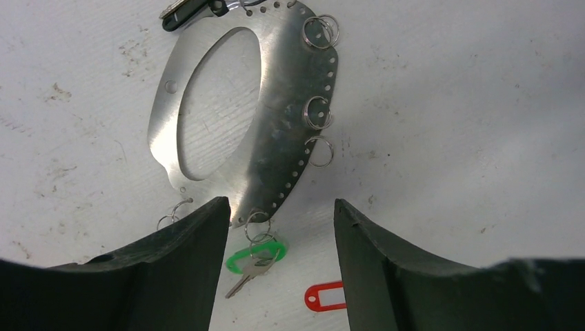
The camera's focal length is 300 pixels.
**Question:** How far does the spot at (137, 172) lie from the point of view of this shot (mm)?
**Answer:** 229

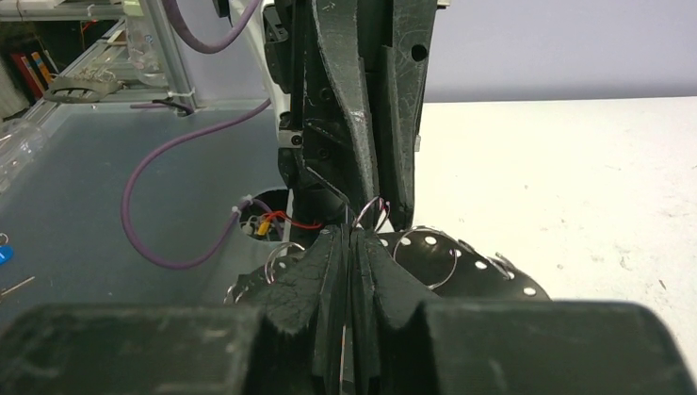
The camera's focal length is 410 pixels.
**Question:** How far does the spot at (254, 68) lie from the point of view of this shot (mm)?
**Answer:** 703

